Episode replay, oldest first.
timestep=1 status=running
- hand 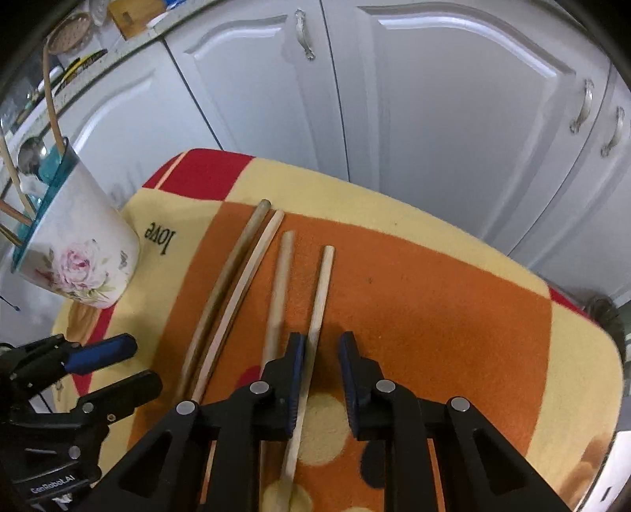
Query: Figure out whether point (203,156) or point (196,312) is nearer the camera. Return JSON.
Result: {"result": "point (196,312)"}
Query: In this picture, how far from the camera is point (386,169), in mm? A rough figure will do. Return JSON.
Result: {"result_mm": 480}
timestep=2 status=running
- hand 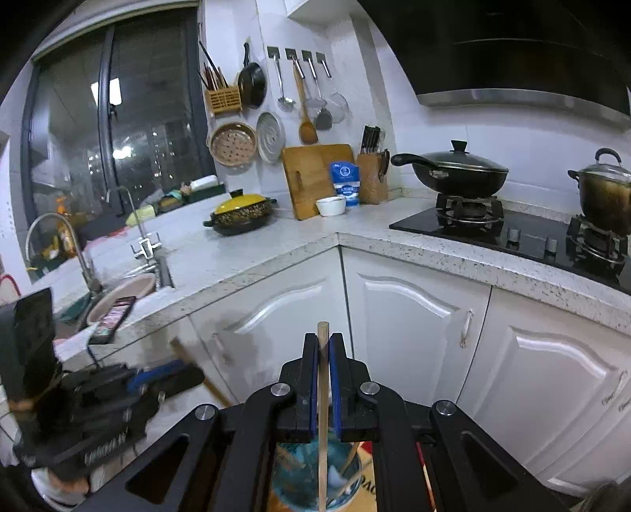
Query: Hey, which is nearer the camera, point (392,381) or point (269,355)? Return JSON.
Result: {"result": "point (269,355)"}
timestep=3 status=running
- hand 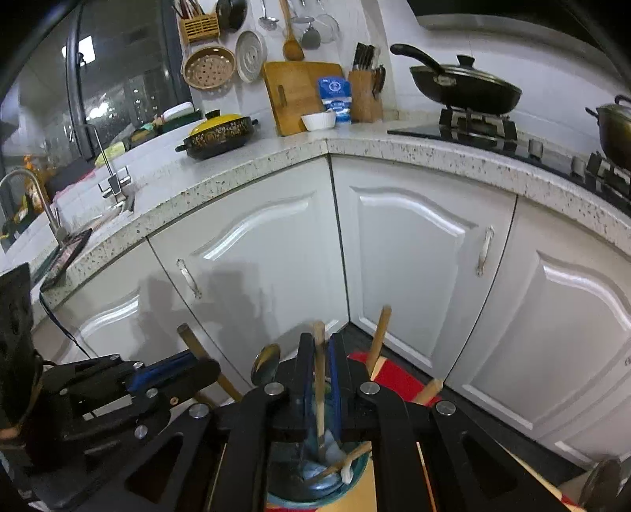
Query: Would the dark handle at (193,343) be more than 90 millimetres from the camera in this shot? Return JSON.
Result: {"result": true}
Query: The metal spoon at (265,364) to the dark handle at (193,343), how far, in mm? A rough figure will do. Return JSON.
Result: {"result_mm": 64}
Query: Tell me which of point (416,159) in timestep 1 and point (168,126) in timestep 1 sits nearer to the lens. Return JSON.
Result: {"result": "point (416,159) in timestep 1"}
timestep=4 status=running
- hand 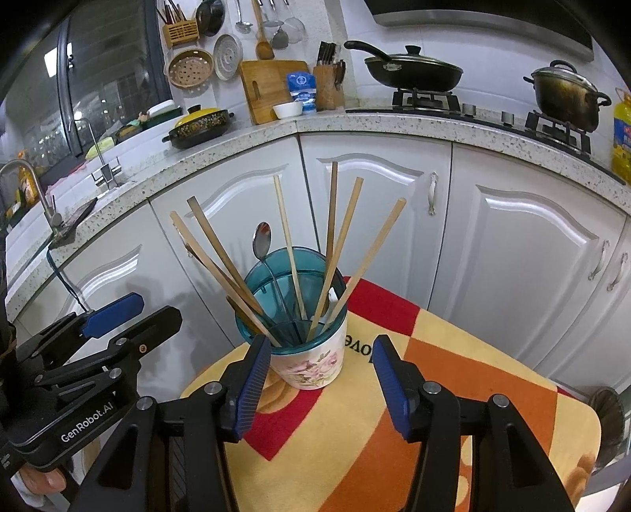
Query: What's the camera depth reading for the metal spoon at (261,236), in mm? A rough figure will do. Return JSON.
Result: {"result_mm": 261}
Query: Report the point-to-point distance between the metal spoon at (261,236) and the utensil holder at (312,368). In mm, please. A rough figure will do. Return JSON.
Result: {"result_mm": 152}
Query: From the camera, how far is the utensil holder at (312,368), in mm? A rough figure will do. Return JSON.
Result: {"result_mm": 241}
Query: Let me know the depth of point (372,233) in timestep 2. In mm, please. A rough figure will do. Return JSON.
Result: {"result_mm": 608}
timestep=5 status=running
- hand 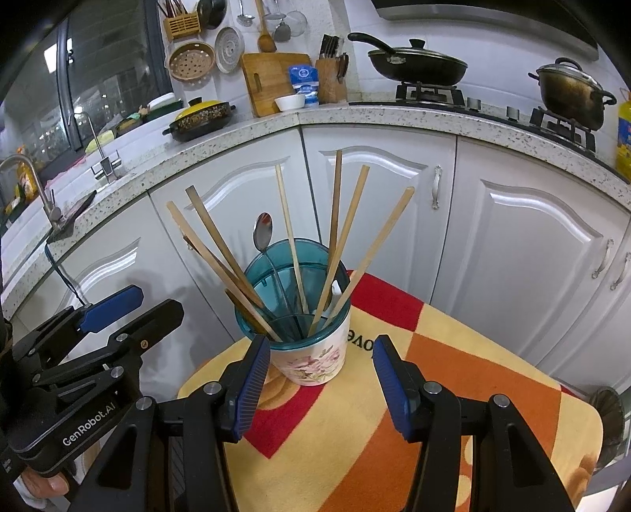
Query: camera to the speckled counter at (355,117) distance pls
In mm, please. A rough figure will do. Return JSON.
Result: {"result_mm": 476}
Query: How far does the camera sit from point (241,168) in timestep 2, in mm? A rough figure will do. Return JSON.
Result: {"result_mm": 993}
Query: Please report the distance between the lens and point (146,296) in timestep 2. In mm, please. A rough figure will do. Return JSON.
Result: {"result_mm": 489}
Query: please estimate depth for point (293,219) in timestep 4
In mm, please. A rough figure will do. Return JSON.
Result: {"result_mm": 779}
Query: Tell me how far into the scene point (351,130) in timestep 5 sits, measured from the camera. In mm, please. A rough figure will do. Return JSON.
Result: {"result_mm": 528}
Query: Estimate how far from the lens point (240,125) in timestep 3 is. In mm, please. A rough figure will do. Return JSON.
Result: {"result_mm": 640}
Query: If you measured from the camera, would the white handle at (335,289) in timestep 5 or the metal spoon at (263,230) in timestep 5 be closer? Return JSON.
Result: {"result": "white handle"}
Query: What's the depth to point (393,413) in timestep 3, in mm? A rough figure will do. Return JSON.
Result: {"result_mm": 64}
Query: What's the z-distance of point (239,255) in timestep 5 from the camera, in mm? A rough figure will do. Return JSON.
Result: {"result_mm": 667}
